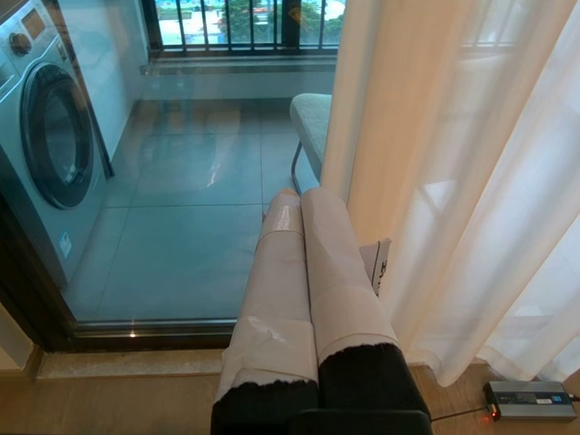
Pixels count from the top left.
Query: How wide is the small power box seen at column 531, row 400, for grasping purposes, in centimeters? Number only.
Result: 10.5
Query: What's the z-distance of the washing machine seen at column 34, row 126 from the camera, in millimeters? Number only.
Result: 784
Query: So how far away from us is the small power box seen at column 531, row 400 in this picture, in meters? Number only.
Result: 1.185
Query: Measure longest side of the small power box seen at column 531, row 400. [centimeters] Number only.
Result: 24.0
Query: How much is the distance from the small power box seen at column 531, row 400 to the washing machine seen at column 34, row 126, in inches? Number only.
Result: 57.5
